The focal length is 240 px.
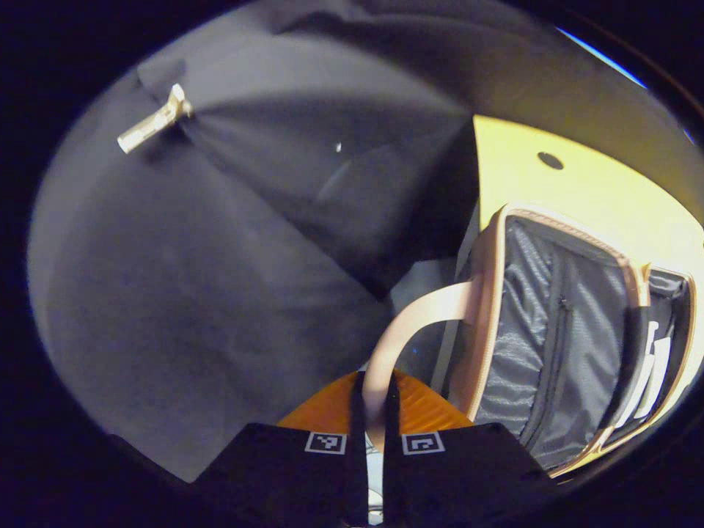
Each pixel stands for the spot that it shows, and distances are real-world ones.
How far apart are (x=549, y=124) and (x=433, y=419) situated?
0.564m

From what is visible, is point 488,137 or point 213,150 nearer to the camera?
point 213,150

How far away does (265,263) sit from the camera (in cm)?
32.3

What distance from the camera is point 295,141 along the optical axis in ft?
1.019

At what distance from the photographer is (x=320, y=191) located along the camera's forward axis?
0.401 meters

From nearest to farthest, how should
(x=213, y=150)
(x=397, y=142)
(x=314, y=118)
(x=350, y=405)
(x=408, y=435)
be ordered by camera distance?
(x=408, y=435)
(x=350, y=405)
(x=213, y=150)
(x=314, y=118)
(x=397, y=142)

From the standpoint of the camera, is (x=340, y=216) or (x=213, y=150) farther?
(x=340, y=216)

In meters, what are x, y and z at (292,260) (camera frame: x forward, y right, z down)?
(0.358, -0.092, -0.006)

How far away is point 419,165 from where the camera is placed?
480 millimetres

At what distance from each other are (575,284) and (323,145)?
416 mm

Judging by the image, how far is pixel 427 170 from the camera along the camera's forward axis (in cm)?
49.7

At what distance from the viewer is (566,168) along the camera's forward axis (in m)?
0.257

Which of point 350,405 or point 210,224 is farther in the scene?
point 210,224

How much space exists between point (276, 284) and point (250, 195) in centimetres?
15.0

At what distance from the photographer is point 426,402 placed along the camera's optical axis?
91 millimetres

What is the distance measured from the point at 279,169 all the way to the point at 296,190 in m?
0.055

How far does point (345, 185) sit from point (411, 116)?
20.3 centimetres

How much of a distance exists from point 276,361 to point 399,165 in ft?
1.571

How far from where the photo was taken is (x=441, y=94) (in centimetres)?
30.3

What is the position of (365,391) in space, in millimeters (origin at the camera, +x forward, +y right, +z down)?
(109, 5, 76)

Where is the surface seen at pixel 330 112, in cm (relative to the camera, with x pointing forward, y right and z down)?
(29.9, -4.3, -26.8)

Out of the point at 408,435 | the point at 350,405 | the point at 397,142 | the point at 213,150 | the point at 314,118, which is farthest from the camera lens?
the point at 397,142

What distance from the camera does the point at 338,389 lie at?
0.108 meters
